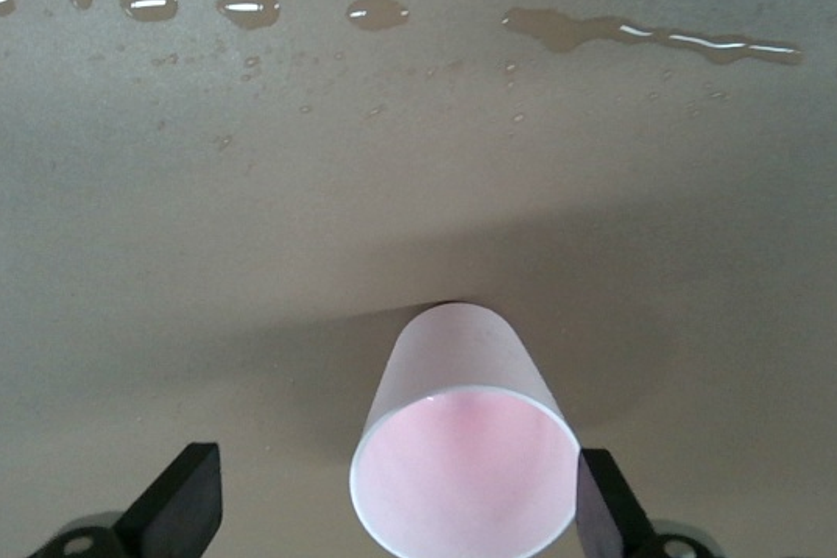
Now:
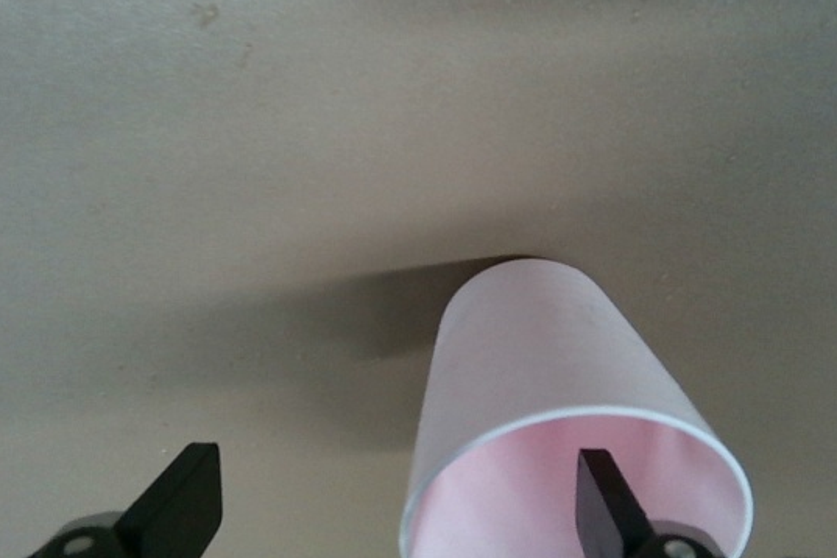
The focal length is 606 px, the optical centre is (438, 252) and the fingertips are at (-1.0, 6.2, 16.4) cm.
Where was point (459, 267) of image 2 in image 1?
[406, 310]
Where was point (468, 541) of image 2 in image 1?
[407, 503]
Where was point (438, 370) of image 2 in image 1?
[383, 382]
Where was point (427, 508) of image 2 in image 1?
[370, 472]
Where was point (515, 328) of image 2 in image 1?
[433, 347]
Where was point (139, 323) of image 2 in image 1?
[156, 353]
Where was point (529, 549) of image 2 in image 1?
[454, 512]
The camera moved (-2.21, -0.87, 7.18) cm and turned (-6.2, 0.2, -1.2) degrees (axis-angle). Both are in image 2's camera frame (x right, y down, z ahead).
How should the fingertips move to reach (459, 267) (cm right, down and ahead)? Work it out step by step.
Same point in image 1: (406, 310)
Lens distortion: small
Without the rotation = (406, 310) rotated by (6.2, -0.2, 1.2) degrees = (404, 244)
Shift in x = 404 - 459 = -55 px
Pixels from centre = 404 - 438 = -34 px
Depth = (focal length * move right - pixels from centre * move ahead) / shift = (606 * (-2.21) - (-34) * 7.18) / (-55) = (-1339.26 - (-244.12)) / (-55) = -1095.14 / (-55) = 19.9 cm
Right of the camera = (x - centre x) * depth / focal length = (459 - 438) * 19.9 / 606 = 0.7 cm
Down from the camera = (y - centre y) * depth / focal length = (267 - 252) * 19.9 / 606 = 0.5 cm
From the fingertips = (right, down, depth) - fingertips = (0.7, 0.5, 19.9) - (-1.0, 6.2, 16.4) = (1.7, -5.7, 3.5) cm
Between the fingers? no
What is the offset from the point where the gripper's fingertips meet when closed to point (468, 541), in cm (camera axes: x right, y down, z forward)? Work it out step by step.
Same point in image 1: (407, 503)
Lens distortion: small
Without the rotation = (407, 503) rotated by (6.2, -0.2, 1.2) degrees = (402, 429)
Shift in y = 429 - 541 = -112 px
Pixels from centre = 429 - 252 = 177 px
Depth = (focal length * move down - pixels from centre * move ahead) / shift = (606 * (-0.87) - 177 * 7.18) / (-112) = (-527.22 - 1270.86) / (-112) = -1798.08 / (-112) = 16.1 cm
Right of the camera = (x - centre x) * depth / focal length = (468 - 438) * 16.1 / 606 = 0.8 cm
Down from the camera = (y - centre y) * depth / focal length = (541 - 252) * 16.1 / 606 = 7.7 cm
From the fingertips = (right, down, depth) - fingertips = (0.8, 7.7, 16.1) - (-1.0, 6.2, 16.4) = (1.8, 1.5, -0.3) cm
Between the fingers? maybe
